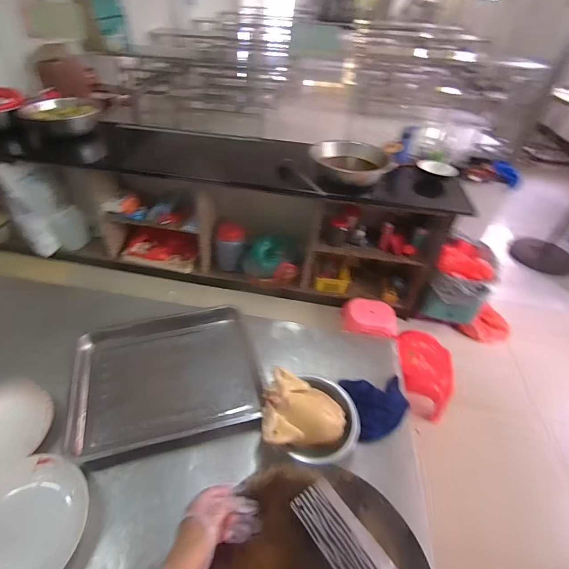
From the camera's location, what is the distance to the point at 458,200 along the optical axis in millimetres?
1861

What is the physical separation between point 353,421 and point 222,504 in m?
0.323

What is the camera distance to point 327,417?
68.5 centimetres

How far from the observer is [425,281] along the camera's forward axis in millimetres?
2238

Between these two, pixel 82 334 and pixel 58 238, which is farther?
pixel 58 238

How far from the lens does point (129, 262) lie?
7.415 feet

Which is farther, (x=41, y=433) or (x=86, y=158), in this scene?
(x=86, y=158)

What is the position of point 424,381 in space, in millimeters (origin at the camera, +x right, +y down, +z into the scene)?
(669, 463, 1755)

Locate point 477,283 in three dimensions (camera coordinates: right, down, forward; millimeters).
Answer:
(1049, -14, 1998)

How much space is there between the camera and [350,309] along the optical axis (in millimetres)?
2144

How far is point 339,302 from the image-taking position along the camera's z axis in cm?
225.8

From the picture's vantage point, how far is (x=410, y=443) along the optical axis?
2.619 ft

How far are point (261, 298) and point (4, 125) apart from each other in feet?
6.001

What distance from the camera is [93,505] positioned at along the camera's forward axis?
630 millimetres

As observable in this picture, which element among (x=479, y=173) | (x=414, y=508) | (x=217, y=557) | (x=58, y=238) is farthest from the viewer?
(x=58, y=238)

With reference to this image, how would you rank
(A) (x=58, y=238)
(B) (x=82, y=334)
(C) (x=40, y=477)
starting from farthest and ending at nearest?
(A) (x=58, y=238) → (B) (x=82, y=334) → (C) (x=40, y=477)

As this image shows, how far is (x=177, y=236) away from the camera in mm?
2243

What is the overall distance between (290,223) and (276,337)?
1.360 metres

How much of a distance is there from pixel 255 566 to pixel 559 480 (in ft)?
5.868

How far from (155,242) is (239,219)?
24.07 inches

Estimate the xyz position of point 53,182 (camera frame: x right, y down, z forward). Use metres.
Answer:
(-1.507, -0.665, 2.070)

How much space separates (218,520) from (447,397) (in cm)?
149.4
